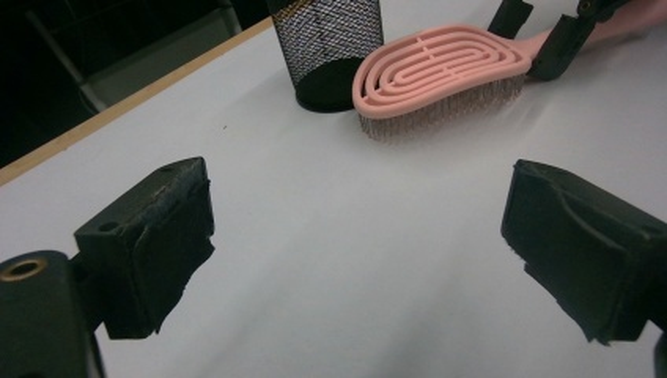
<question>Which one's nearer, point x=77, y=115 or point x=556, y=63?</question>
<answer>The nearer one is point x=556, y=63.</answer>
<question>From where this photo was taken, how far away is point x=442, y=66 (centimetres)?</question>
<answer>Approximately 22.5 cm.</answer>
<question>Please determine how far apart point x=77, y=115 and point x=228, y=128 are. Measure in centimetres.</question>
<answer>Around 152.1 cm.</answer>
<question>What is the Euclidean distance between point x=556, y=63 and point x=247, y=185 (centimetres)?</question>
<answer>roughly 23.1 cm</answer>
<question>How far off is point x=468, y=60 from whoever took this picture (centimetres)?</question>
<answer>Its depth is about 22.5 cm.</answer>
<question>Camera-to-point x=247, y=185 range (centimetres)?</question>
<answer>23.8 cm.</answer>
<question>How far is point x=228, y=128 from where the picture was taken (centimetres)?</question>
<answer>Looks like 29.8 cm.</answer>
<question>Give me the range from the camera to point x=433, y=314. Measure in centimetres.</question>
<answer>About 14.9 cm.</answer>
